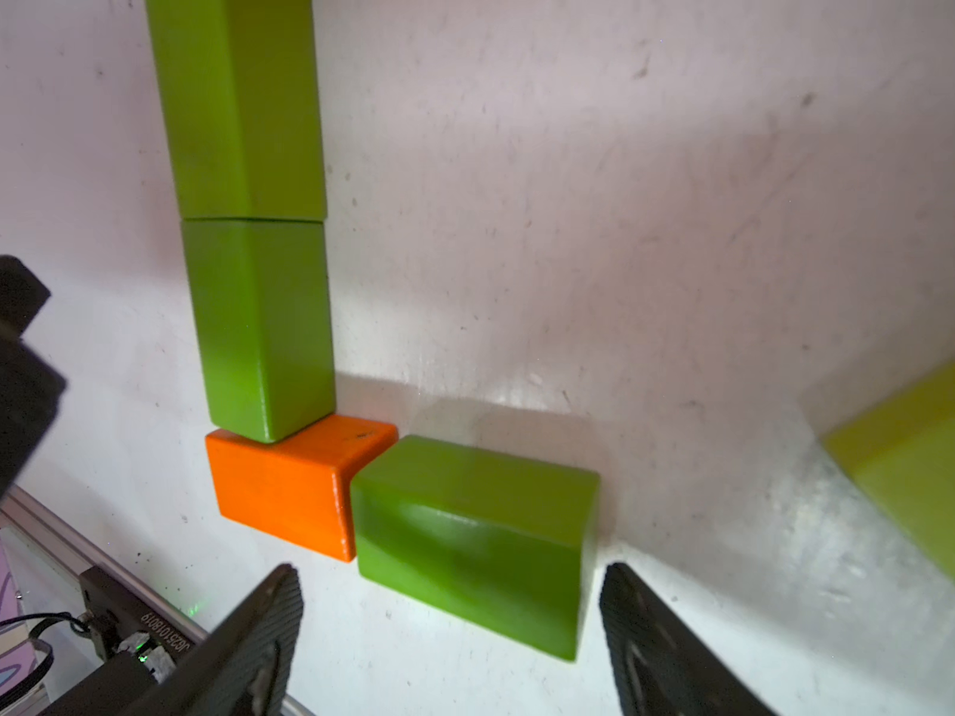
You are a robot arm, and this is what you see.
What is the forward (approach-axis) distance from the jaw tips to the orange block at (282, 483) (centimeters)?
3.3 centimeters

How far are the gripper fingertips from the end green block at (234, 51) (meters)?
0.133 meters

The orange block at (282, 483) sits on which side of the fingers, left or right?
left

